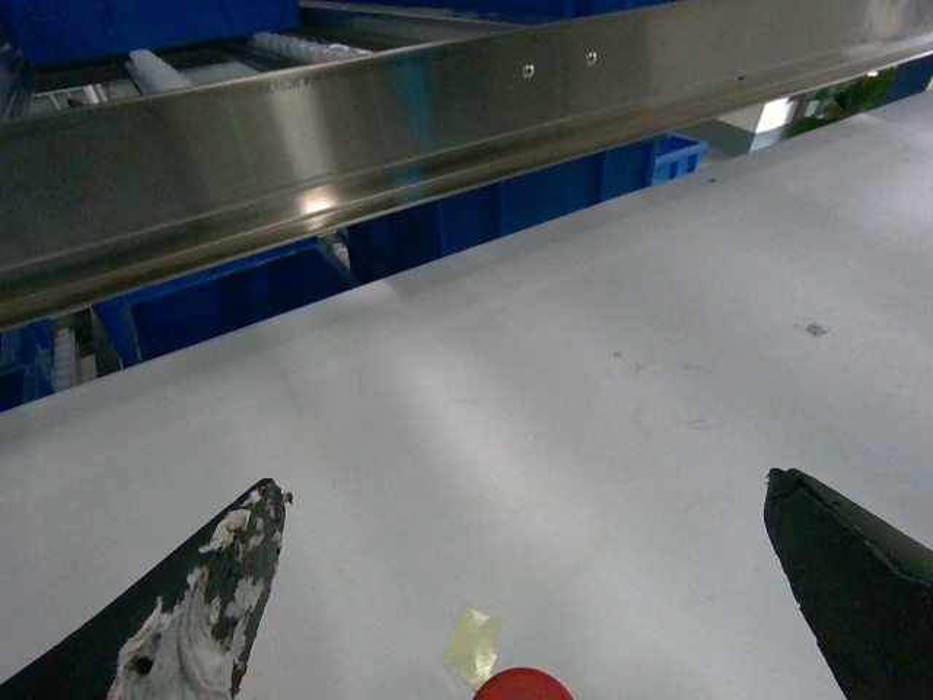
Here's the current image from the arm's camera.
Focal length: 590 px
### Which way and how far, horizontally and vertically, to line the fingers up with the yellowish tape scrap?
Left 1.2 cm and down 18.1 cm

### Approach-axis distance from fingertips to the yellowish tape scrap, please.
9.1 cm

